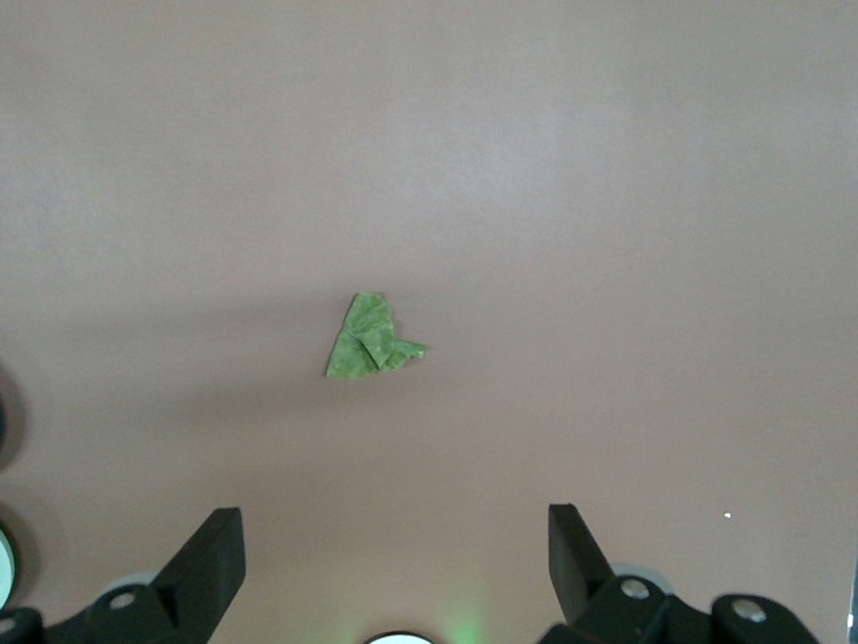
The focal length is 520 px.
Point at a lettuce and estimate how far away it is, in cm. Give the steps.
Location: (372, 341)
Edge pixels: (339, 330), (414, 359)
Apparent size = sqrt((414 - 339)^2 + (359 - 330)^2) = 80 px
True size ≈ 9.8 cm
Distance = focal length * true size / apparent size = 520 * 9.8 / 80 = 63.7 cm
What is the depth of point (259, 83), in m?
0.576
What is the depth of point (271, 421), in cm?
65.2
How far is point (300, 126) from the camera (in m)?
0.587
